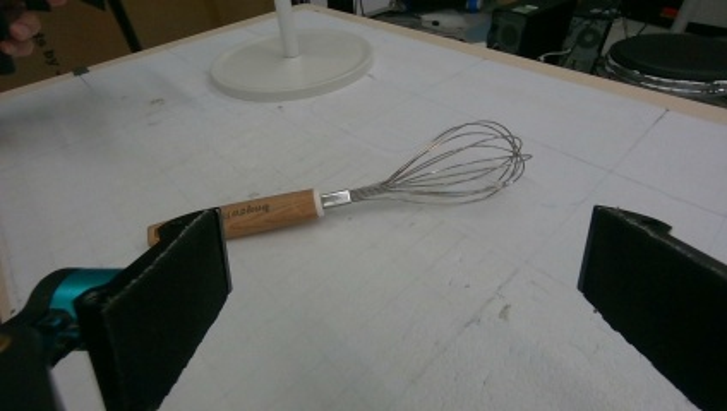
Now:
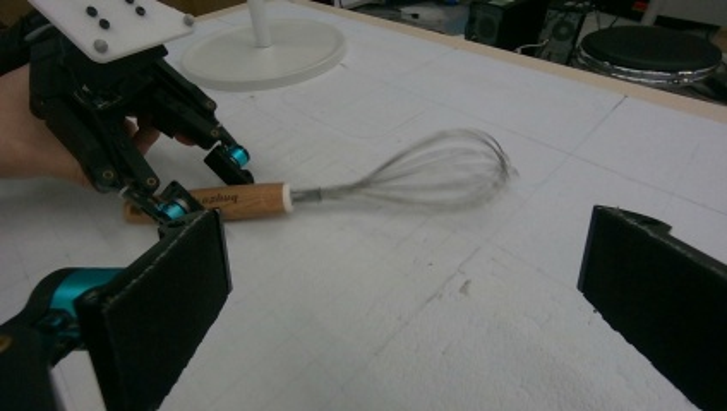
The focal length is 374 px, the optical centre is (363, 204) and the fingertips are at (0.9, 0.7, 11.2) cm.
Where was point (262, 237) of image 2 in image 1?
[294, 252]
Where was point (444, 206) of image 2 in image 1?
[480, 224]
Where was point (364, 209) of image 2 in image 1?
[397, 226]
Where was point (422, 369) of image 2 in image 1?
[463, 399]
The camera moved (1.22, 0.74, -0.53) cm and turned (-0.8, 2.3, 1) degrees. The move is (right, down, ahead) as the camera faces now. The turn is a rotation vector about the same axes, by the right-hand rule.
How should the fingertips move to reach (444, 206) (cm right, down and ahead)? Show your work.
Same point in image 1: (480, 224)
Lens distortion: small
With the camera's turn undone = (480, 224) rotated by (0.8, -2.3, -1) degrees = (464, 217)
Shift in x = 464 − 444 = 20 px
Pixels from centre = 464 − 363 = 101 px
Depth = (focal length × move right − pixels from centre × move ahead) ÷ shift = (374 × 1.22 − 101 × (-0.53)) ÷ 20 = (456.28 − (-53.53)) ÷ 20 = 509.81 ÷ 20 = 25.5 cm
Right of the camera = (x − centre x) × depth ÷ focal length = (444 − 363) × 25.5 ÷ 374 = 5.5 cm
Down from the camera = (y − centre y) × depth ÷ focal length = (206 − 204) × 25.5 ÷ 374 = 0.1 cm
Offset = (right, down, depth) − fingertips = (5.5, 0.1, 25.5) − (0.9, 0.7, 11.2) = (4.6, -0.6, 14.3) cm
Between the fingers? no
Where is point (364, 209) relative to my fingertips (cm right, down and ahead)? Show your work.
Same point in image 1: (397, 226)
Lens distortion: small
With the camera's turn undone = (397, 226) rotated by (0.8, -2.3, -1) degrees = (382, 220)
Shift in x = 382 − 364 = 18 px
Pixels from centre = 382 − 363 = 19 px
Depth = (focal length × move right − pixels from centre × move ahead) ÷ shift = (374 × 1.22 − 19 × (-0.53)) ÷ 18 = (456.28 − (-10.07)) ÷ 18 = 466.35 ÷ 18 = 25.9 cm
Right of the camera = (x − centre x) × depth ÷ focal length = (364 − 363) × 25.9 ÷ 374 = 0.1 cm
Down from the camera = (y − centre y) × depth ÷ focal length = (209 − 204) × 25.9 ÷ 374 = 0.3 cm
Offset = (right, down, depth) − fingertips = (0.1, 0.3, 25.9) − (0.9, 0.7, 11.2) = (-0.8, -0.4, 14.7) cm
Between the fingers? no
